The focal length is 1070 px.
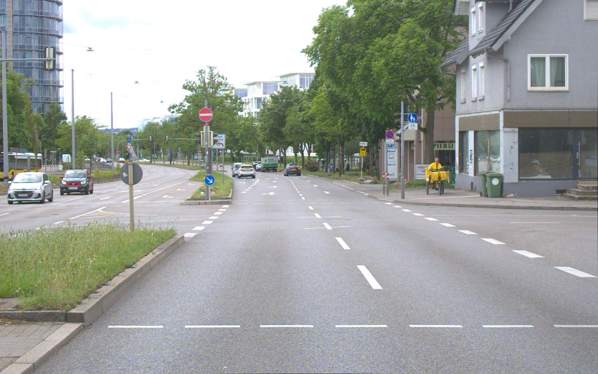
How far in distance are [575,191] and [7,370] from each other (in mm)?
38615

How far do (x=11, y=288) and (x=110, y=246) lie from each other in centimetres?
369

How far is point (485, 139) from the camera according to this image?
50.0 metres

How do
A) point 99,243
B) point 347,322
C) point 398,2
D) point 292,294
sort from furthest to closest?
1. point 398,2
2. point 99,243
3. point 292,294
4. point 347,322

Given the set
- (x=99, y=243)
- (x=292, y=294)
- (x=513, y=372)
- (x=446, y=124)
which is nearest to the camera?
(x=513, y=372)

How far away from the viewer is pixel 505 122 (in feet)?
148

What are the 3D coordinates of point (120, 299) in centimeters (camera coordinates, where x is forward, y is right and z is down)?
(1151, -190, 124)

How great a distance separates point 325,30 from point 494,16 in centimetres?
1797

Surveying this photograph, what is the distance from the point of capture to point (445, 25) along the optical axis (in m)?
59.2

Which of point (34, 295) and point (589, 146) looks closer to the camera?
point (34, 295)

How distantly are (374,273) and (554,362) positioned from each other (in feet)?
21.8

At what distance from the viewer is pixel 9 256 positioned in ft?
44.4

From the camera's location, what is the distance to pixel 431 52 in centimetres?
5775

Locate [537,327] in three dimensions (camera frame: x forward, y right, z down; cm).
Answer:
(1018, 229, 137)

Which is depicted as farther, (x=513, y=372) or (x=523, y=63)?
(x=523, y=63)

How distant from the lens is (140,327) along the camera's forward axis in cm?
999

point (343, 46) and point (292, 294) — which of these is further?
point (343, 46)

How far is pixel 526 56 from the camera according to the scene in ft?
143

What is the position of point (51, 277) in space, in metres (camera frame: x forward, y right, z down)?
(11.19, -2.57, 0.98)

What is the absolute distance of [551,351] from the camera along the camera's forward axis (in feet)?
29.4

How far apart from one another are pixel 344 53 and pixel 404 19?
420 cm

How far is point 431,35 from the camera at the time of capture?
5820 centimetres

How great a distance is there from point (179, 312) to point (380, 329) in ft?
7.39
